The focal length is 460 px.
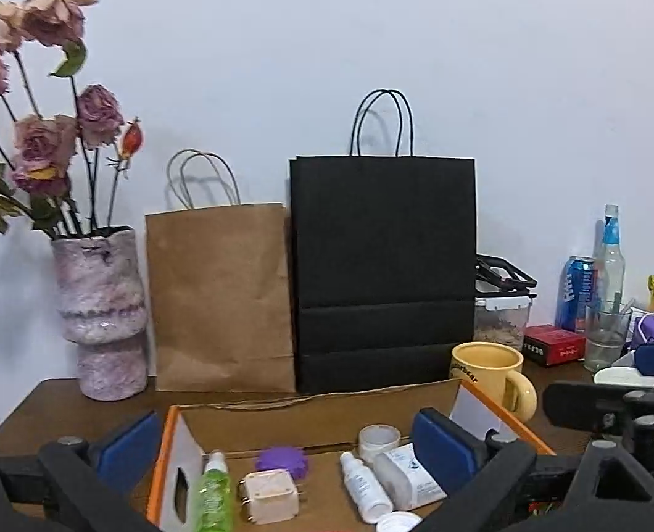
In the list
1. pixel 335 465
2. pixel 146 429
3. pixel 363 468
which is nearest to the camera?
pixel 146 429

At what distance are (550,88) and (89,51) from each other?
791 mm

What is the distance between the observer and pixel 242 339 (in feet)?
2.098

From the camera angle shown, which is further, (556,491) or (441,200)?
(441,200)

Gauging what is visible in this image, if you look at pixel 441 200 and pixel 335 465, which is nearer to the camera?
pixel 335 465

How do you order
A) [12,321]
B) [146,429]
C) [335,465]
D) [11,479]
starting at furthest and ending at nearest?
[12,321]
[335,465]
[146,429]
[11,479]

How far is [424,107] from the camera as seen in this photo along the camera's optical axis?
0.704 meters

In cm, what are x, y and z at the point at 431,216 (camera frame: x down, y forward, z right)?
(-6.9, 61.9, 14.3)

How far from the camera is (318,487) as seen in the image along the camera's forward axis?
41.9 cm

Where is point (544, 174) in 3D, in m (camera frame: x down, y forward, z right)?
(-0.168, 0.753, 0.392)

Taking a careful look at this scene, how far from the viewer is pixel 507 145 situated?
73.4 centimetres

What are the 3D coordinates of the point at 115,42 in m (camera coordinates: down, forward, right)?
(-0.363, 0.613, -0.324)

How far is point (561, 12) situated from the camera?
0.706 m

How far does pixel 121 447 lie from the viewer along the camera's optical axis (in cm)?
11.1

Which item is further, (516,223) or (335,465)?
(516,223)

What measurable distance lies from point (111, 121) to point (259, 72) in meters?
0.270

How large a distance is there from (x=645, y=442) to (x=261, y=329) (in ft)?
1.856

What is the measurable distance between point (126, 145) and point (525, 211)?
0.645 meters

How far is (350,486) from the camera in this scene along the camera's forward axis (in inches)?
15.50

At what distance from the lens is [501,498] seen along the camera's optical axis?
0.239 ft

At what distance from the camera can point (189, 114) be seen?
653mm

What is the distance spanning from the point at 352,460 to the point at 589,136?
72.8 centimetres

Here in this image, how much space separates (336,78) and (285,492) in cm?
58.1
